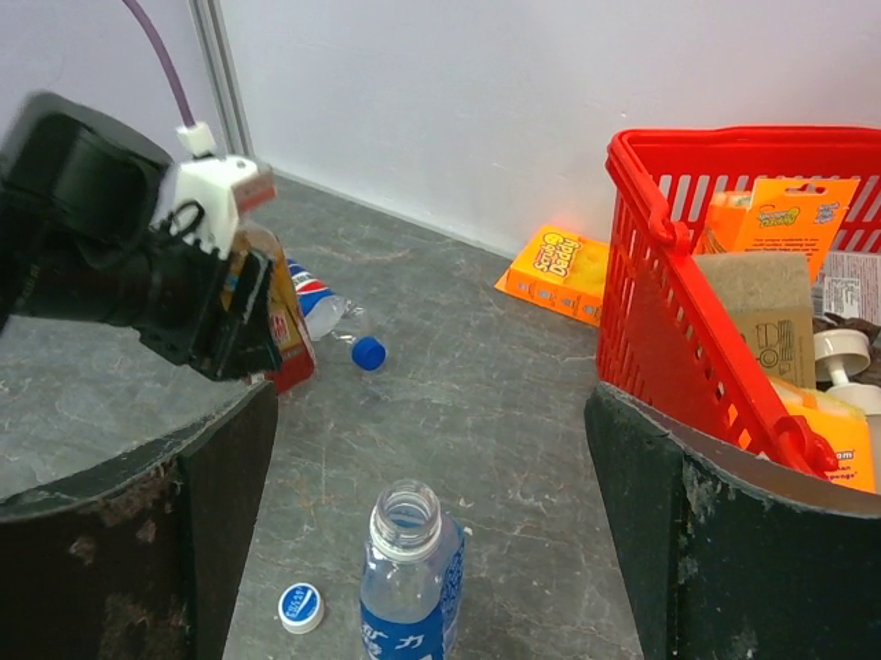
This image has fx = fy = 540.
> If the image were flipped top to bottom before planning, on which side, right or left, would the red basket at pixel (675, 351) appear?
right
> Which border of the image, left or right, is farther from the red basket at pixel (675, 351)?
left
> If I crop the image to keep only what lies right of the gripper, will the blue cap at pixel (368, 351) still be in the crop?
no
